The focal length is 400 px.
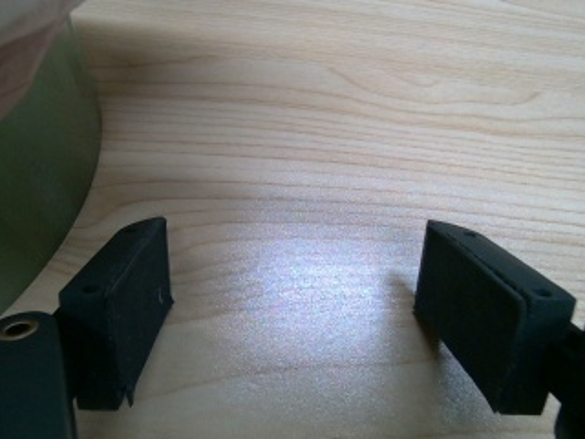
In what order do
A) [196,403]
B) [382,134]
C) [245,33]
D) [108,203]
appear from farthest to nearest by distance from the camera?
[245,33], [382,134], [108,203], [196,403]

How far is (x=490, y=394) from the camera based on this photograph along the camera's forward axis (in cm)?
7.1

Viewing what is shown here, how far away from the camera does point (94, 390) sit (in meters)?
0.06

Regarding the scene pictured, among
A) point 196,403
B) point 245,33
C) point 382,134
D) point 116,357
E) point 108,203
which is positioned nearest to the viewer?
point 116,357

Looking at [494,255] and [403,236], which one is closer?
[494,255]

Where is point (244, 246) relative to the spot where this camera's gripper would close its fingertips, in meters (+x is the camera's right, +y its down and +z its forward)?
(-0.014, 0.001, 0.002)

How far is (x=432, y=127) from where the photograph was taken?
0.471 feet

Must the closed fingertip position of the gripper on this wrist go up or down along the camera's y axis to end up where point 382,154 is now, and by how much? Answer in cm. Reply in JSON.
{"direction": "up", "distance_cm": 2.8}

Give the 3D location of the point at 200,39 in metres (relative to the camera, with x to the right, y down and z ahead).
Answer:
(-0.037, -0.073, 0.158)

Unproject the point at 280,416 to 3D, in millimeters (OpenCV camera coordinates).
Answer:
(-3, 47, 94)

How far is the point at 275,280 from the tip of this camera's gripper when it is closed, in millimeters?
12

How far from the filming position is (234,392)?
96mm

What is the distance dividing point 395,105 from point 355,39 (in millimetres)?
38

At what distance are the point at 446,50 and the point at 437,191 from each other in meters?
0.07

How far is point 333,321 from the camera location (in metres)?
0.11

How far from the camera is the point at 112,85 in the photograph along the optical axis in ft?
0.47

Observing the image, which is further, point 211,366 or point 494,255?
point 211,366

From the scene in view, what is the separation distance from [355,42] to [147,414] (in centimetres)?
15.0

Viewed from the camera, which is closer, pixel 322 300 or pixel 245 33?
pixel 322 300

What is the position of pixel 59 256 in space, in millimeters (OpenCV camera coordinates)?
(-66, 11, 108)

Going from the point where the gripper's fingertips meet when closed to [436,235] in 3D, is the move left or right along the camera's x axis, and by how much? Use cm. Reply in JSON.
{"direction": "right", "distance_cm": 3.0}

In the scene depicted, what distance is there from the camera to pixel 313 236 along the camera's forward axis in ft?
0.39

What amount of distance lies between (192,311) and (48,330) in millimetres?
48

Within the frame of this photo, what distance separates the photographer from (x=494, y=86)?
0.512 ft

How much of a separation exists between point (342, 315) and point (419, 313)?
2.1cm

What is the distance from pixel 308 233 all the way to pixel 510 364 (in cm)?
6.3

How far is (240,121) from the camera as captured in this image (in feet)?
0.45
